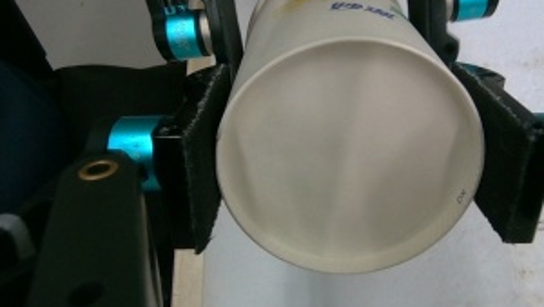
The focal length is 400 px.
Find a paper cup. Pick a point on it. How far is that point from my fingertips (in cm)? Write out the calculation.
Where the fingertips would meet: pixel (339, 136), depth: about 11.2 cm
Paper cup: pixel (352, 146), depth: about 7.8 cm
Ahead = object depth - fingertip depth = 7.8 - 11.2 = -3.4 cm
Right of the fingertips: about 0.0 cm
Down from the fingertips: about 0.0 cm
Straight-line distance = sqrt(ahead^2 + right^2 + down^2) = sqrt((-3.4)^2 + 0.0^2 + 0.0^2) = 3.4 cm
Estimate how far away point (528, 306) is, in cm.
17.0
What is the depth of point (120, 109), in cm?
35.0
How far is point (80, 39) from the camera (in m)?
1.055
